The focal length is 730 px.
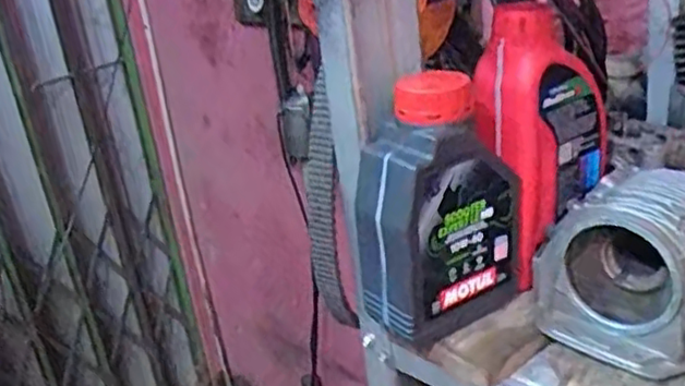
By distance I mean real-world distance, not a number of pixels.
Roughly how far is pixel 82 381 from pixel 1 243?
522mm

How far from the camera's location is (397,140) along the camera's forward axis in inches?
19.87

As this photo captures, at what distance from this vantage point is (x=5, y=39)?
1.425 meters

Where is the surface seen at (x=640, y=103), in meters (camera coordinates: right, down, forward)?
(0.364, -0.110, 0.886)

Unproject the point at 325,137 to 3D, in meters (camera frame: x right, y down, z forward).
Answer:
(-0.013, -0.042, 0.551)

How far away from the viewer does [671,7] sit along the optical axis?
0.823 m

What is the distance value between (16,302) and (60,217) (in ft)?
0.768

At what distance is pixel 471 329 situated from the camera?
54.7cm

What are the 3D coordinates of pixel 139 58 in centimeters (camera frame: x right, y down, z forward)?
(-46.9, -31.1, 167.6)

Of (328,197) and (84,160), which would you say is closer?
(328,197)

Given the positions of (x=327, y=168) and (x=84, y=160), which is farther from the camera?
(x=84, y=160)

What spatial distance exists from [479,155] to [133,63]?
1.331 meters

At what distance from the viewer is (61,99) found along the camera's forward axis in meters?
1.684

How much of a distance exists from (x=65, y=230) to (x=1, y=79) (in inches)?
15.25

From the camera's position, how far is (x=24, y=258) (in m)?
1.658

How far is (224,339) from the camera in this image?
2090mm

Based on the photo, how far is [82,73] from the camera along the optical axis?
165.2cm

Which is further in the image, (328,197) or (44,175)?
(44,175)

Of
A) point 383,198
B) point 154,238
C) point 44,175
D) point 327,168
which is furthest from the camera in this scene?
point 154,238

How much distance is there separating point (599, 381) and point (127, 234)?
154.0 centimetres

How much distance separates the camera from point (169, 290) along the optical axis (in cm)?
201.9

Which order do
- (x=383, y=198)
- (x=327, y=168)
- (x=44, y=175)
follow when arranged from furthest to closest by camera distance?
(x=44, y=175)
(x=327, y=168)
(x=383, y=198)

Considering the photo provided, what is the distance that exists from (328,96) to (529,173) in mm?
160
